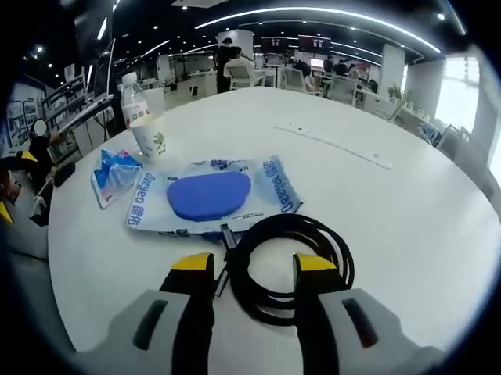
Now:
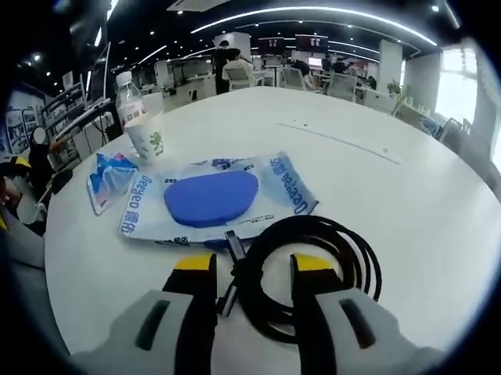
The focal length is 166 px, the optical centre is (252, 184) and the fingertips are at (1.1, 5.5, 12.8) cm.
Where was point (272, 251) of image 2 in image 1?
[259, 243]
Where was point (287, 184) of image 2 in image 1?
[277, 185]
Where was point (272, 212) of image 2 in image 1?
[262, 210]
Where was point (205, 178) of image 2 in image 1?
[204, 177]
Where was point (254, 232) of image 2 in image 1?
[244, 226]
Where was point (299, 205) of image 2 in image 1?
[286, 204]
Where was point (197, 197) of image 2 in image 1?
[197, 194]
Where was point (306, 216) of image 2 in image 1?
[291, 215]
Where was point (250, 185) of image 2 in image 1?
[244, 185]
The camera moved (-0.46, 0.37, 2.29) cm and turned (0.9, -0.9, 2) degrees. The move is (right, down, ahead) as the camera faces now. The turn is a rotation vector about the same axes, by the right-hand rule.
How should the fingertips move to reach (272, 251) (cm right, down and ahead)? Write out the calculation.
In image 1: (259, 243)
Lens distortion: small
Corrected for the turn = (259, 243) rotated by (-0.9, 0.9, -2) degrees = (264, 246)
Disparity in x = 264 − 272 = -8 px, too small to triangulate
Estimated depth ≈ 12.9 cm
Right of the camera ≈ 1.6 cm
Down from the camera ≈ 5.6 cm
Offset = (right, down, depth) − fingertips = (1.6, 5.6, 12.9) − (1.1, 5.5, 12.8) = (0.5, 0.1, 0.1) cm
If I closed now, would that point be between the fingertips? yes
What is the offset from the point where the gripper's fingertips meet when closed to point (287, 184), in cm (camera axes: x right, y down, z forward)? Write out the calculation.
In image 1: (277, 185)
Lens distortion: small
Corrected for the turn = (277, 185) rotated by (-0.9, 0.9, -2) degrees = (280, 187)
Disparity in x = 280 − 287 = -7 px, too small to triangulate
Estimated depth ≈ 17.7 cm
Right of the camera = (x − centre x) × depth / focal length = (287 − 252) × 17.7 / 166 = 3.7 cm
Down from the camera = (y − centre y) × depth / focal length = (184 − 184) × 17.7 / 166 = 0.0 cm
Offset = (right, down, depth) − fingertips = (3.7, 0.0, 17.7) − (1.1, 5.5, 12.8) = (2.6, -5.5, 4.9) cm
If I closed now, would that point be between the fingertips? no
